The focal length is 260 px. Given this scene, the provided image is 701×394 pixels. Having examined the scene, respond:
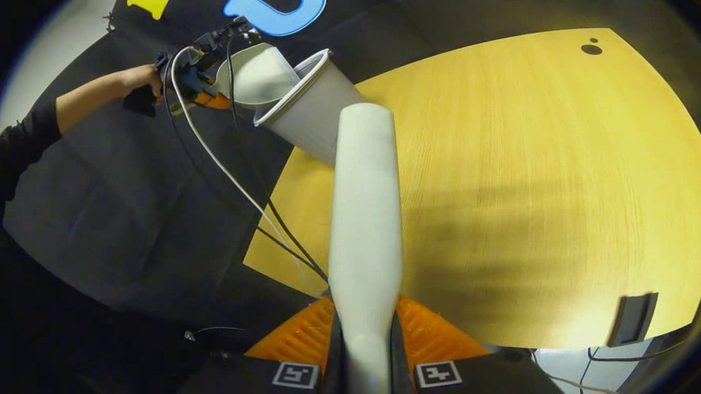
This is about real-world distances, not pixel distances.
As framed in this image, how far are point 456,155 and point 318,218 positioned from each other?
13.68 inches

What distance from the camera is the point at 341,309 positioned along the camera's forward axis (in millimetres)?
104

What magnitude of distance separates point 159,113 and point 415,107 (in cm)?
97.8

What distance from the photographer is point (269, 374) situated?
6.1cm

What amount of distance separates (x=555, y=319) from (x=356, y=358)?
27.5 centimetres

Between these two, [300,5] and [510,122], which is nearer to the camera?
[510,122]

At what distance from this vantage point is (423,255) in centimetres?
37.4

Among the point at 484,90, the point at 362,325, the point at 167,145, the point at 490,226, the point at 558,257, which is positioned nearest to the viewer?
the point at 362,325

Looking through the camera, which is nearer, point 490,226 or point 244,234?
point 490,226

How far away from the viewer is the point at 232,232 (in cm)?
109.2

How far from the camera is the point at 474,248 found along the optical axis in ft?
1.066

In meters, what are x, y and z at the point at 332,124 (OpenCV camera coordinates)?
(-0.035, -0.161, 0.483)

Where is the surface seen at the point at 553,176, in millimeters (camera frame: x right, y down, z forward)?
(289, -33, 279)

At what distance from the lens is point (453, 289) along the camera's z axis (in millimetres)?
314

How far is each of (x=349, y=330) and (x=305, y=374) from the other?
0.038 meters

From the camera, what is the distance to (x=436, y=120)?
0.502m

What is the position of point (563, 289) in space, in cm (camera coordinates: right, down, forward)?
(25.4, 12.6, 20.7)

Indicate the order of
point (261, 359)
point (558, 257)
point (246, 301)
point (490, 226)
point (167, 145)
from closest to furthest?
point (261, 359) → point (558, 257) → point (490, 226) → point (167, 145) → point (246, 301)

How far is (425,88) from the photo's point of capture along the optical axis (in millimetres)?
593

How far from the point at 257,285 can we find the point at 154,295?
1.840ft

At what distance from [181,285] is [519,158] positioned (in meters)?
1.316

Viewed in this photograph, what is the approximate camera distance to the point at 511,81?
0.407 m

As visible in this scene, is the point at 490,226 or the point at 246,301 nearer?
the point at 490,226
